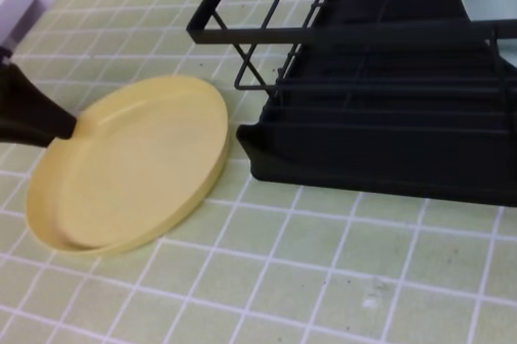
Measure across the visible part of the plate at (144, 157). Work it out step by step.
Physical size ≈ 18.4 cm
Edge pixels: (52, 246), (211, 86)
Apparent size = sqrt((211 - 52)^2 + (246 - 86)^2) = 226 px
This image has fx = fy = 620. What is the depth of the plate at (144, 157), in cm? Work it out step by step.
Distance = focal length * physical size / apparent size = 620 * 18.4 / 226 = 50.5 cm
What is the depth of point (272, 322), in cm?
39.3
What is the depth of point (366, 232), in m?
0.409
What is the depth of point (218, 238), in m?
0.448
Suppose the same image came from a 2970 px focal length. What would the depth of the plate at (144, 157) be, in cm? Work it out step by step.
Distance = focal length * physical size / apparent size = 2970 * 18.4 / 226 = 241.8 cm
